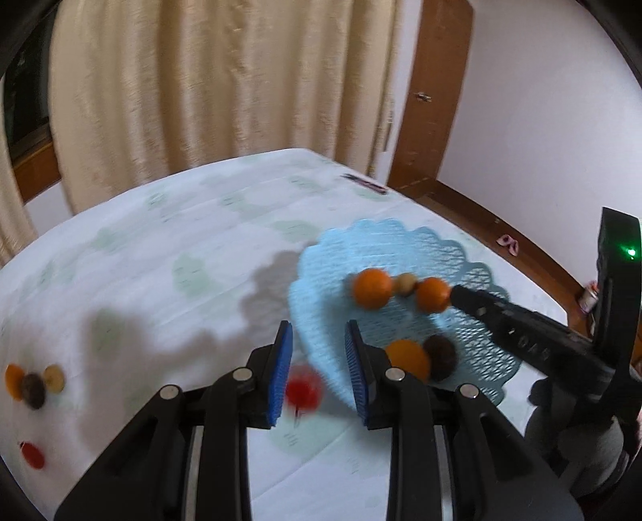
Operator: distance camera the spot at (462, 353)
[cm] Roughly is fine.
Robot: 20
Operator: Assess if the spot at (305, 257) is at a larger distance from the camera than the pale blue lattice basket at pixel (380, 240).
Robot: no
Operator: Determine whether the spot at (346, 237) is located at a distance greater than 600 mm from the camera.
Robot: no
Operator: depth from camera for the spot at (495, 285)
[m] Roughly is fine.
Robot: 0.21
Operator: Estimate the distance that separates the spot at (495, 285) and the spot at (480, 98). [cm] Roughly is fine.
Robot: 237
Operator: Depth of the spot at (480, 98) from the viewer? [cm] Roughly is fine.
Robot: 148
